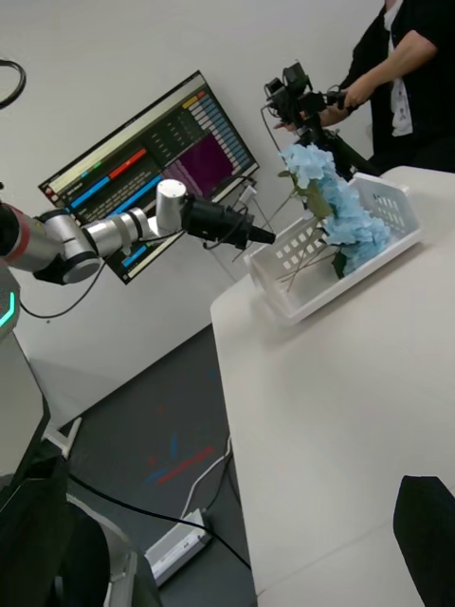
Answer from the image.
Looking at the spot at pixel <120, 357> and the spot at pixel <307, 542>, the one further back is the spot at pixel <120, 357>.
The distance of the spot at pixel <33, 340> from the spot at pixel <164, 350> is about 0.97 m.
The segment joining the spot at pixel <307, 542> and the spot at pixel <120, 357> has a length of 2.62 m.
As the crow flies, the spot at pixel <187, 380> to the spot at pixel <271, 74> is 2.01 m.
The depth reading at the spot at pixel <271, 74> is 2.25 m.
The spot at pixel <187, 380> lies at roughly 2.52 m from the camera.
